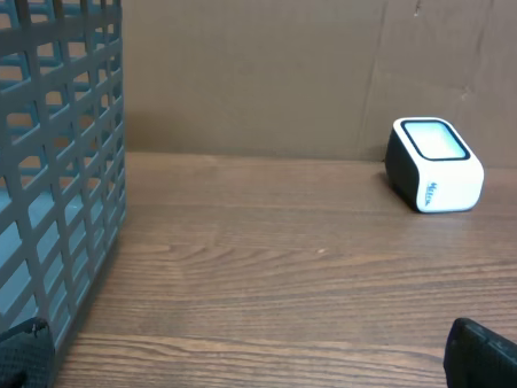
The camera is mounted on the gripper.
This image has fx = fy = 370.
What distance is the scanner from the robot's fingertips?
about 44.3 cm
